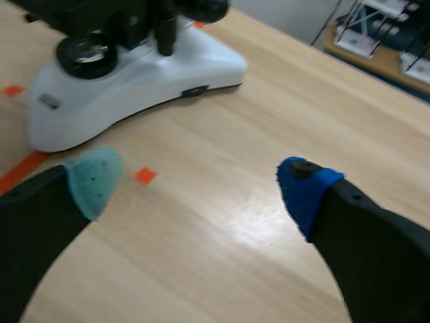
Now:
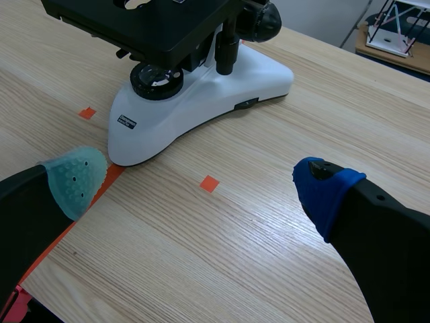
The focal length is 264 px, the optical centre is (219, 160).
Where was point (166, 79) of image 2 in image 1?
[96, 55]
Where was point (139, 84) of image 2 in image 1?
[64, 59]
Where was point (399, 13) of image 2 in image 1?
[366, 16]
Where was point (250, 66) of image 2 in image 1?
[199, 51]
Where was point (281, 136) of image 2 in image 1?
[230, 127]
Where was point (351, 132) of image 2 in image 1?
[303, 128]
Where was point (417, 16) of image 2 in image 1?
[382, 21]
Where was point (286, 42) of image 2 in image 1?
[245, 30]
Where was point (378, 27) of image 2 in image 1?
[345, 28]
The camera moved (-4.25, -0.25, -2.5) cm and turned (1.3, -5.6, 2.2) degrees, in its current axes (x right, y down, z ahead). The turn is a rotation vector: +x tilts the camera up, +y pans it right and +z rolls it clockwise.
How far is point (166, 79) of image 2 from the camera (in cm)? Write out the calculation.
Same point in image 1: (96, 55)
Lens distortion: small
Corrected for the turn = (96, 55) rotated by (-1.3, 5.6, -2.2) degrees = (123, 70)
Parallax in x = 123 - 166 = -43 px
Pixels from centre = 123 - 219 = -96 px
Depth = (focal length · move right - pixels from centre · move ahead) / parallax = (264 · (-4.25) - (-96) · (-2.5)) / (-43) = (-1122 - 240) / (-43) = -1362 / (-43) = 31.7 cm
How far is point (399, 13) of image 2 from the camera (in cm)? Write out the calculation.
Same point in image 1: (366, 16)
Lens distortion: small
Corrected for the turn = (366, 16) rotated by (-1.3, 5.6, -2.2) degrees = (394, 9)
Parallax in x = 394 - 399 = -5 px, too small to triangulate
Depth ≈ 99.4 cm
